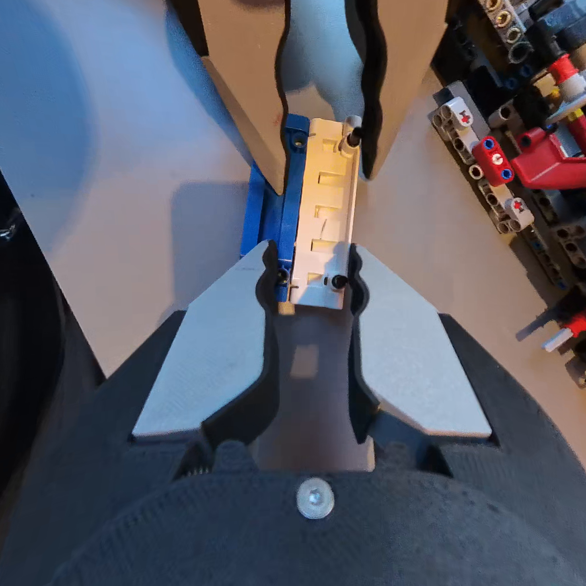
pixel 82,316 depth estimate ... 15.1 cm
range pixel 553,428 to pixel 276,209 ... 12.6 cm
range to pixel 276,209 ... 15.1 cm
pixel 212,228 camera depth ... 15.4 cm
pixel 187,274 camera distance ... 15.4 cm
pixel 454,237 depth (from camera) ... 16.0 cm
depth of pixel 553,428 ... 6.2 cm
